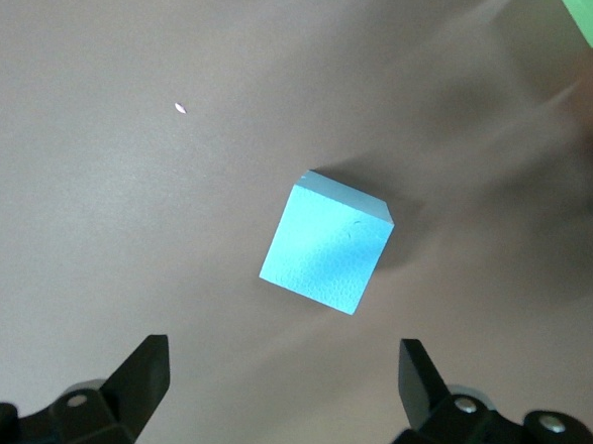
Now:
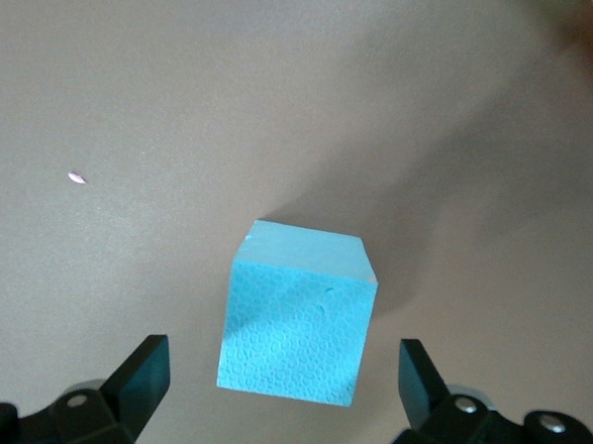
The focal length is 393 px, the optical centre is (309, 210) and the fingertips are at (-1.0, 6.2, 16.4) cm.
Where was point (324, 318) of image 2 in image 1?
[350, 242]
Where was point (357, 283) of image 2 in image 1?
[378, 221]
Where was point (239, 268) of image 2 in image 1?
[296, 192]
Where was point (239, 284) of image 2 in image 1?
[294, 204]
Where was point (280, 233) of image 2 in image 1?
[327, 181]
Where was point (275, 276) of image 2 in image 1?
[320, 204]
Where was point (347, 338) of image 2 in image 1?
[362, 261]
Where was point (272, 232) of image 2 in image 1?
[320, 179]
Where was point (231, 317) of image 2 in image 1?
[282, 227]
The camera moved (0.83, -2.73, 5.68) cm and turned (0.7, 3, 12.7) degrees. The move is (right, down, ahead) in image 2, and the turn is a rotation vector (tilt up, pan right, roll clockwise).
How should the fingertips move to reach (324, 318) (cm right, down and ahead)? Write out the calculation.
Same point in image 1: (350, 242)
Lens distortion: small
Without the rotation = (350, 242) rotated by (-0.7, -3, -12.7) degrees = (336, 239)
Shift in y = 239 - 318 = -79 px
Pixels from centre = 239 - 210 = 29 px
Depth = (focal length · move down - pixels from centre · move ahead) / shift = (393 · (-2.73) - 29 · 5.68) / (-79) = (-1072.89 - 164.72) / (-79) = -1237.61 / (-79) = 15.7 cm
Right of the camera = (x - centre x) · depth / focal length = (324 - 309) · 15.7 / 393 = 0.6 cm
Down from the camera = (y - centre y) · depth / focal length = (318 - 210) · 15.7 / 393 = 4.3 cm
Offset = (right, down, depth) - fingertips = (0.6, 4.3, 15.7) - (-1.0, 6.2, 16.4) = (1.6, -1.9, -0.7) cm
Between the fingers? no
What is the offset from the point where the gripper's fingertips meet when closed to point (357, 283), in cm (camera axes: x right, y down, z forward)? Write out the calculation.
Same point in image 1: (378, 221)
Lens distortion: small
Without the rotation = (378, 221) rotated by (-0.7, -3, -12.7) degrees = (358, 213)
Shift in y = 213 - 283 = -70 px
Pixels from centre = 213 - 210 = 3 px
Depth = (focal length · move down - pixels from centre · move ahead) / shift = (393 · (-2.73) - 3 · 5.68) / (-70) = (-1072.89 - 17.04) / (-70) = -1089.93 / (-70) = 15.6 cm
Right of the camera = (x - centre x) · depth / focal length = (357 - 309) · 15.6 / 393 = 1.9 cm
Down from the camera = (y - centre y) · depth / focal length = (283 - 210) · 15.6 / 393 = 2.9 cm
Offset = (right, down, depth) - fingertips = (1.9, 2.9, 15.6) - (-1.0, 6.2, 16.4) = (2.9, -3.3, -0.8) cm
Between the fingers? no
